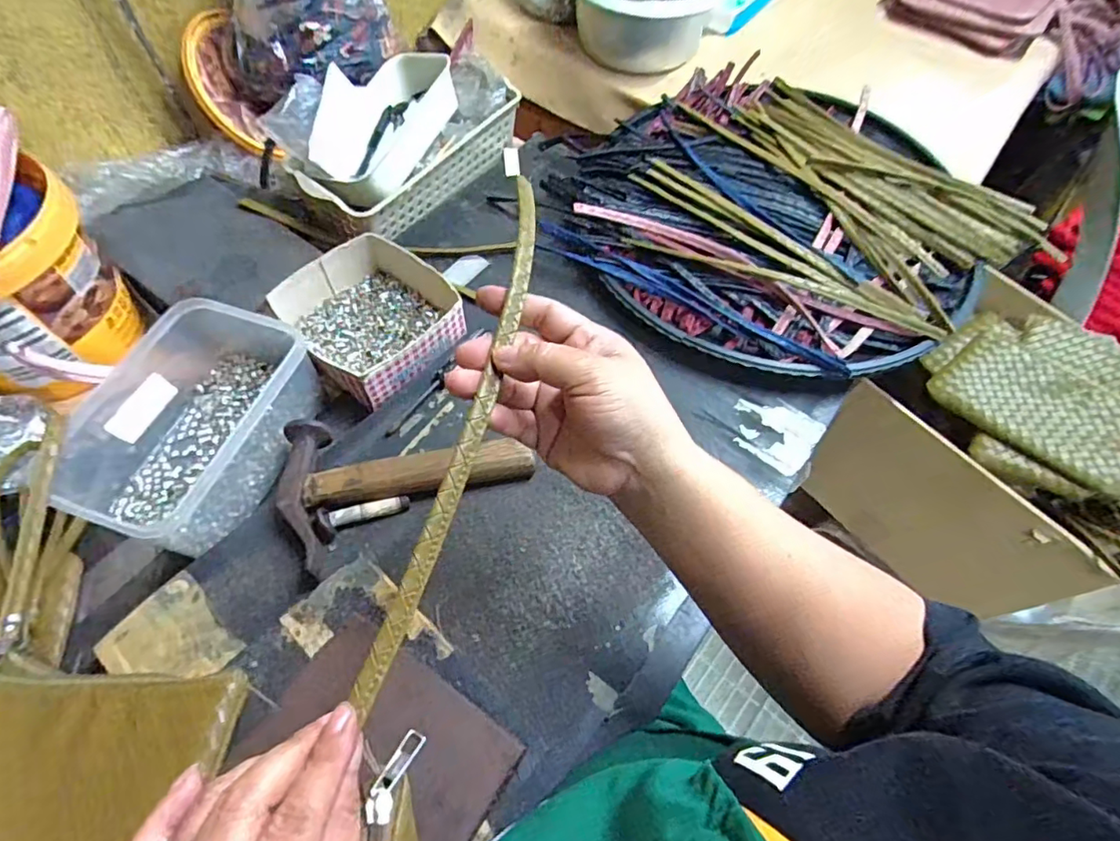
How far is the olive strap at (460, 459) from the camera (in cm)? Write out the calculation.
Opposite edges: (533, 189), (360, 725)
Physical size ~ 27.8 cm
Size in pixels = sqrt((533 - 360)**2 + (725 - 189)**2) = 563 px
Focal length ~ 560 px
Distance = focal length * physical size / size in pixels = 560 * 27.8 / 563 = 27.7 cm
